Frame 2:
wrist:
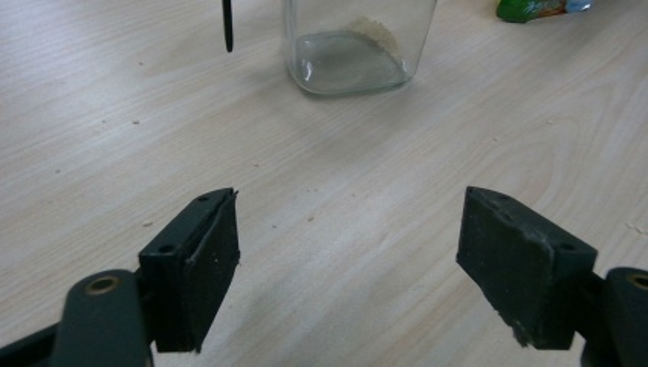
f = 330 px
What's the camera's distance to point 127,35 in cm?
I'd estimate 21.4 cm.
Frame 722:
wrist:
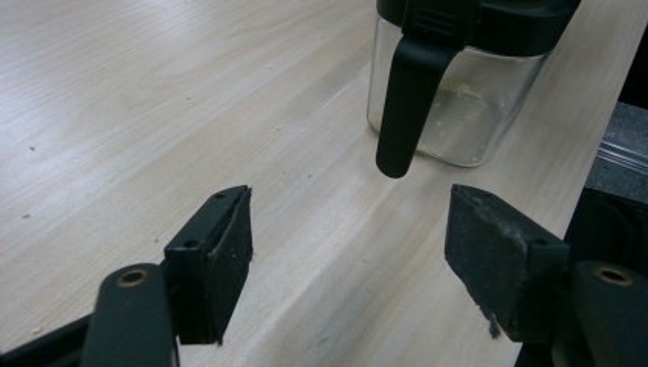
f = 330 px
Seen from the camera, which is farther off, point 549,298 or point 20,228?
Probably point 20,228.
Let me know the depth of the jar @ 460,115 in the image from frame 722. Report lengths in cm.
Estimated at 15.2 cm.
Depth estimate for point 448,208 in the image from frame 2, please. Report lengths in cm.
14.8 cm or so.
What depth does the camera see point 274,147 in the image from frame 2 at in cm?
Approximately 16.5 cm.
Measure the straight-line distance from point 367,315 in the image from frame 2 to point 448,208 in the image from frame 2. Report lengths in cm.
About 6.1 cm, straight-line.
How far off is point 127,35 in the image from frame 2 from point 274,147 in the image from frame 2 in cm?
Around 13.9 cm.
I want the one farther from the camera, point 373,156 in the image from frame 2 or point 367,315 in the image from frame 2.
Point 373,156 in the image from frame 2.
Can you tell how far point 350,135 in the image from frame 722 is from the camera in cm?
Maybe 19.5 cm.
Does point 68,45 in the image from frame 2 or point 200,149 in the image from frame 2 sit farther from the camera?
My answer is point 68,45 in the image from frame 2.
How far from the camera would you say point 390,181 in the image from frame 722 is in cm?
17.4 cm.
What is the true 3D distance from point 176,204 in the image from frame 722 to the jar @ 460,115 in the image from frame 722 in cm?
The distance is about 14.4 cm.
